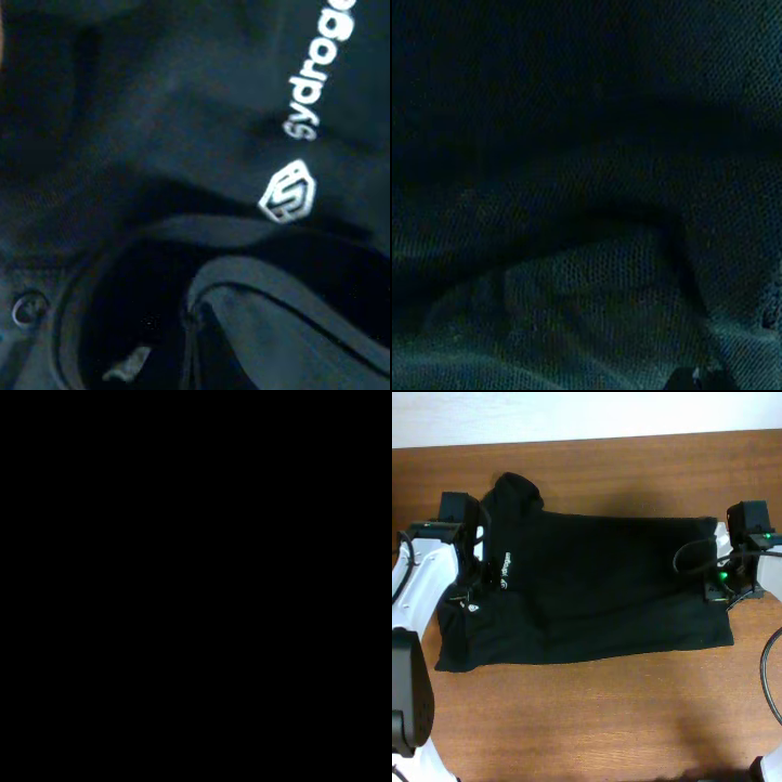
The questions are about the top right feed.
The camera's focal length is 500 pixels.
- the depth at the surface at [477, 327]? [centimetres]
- 12.9 cm
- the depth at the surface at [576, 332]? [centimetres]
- 12.3 cm
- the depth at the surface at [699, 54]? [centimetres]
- 10.0 cm
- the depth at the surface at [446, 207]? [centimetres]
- 12.6 cm
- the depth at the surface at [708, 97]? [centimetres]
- 10.2 cm
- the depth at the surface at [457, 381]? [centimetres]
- 13.7 cm
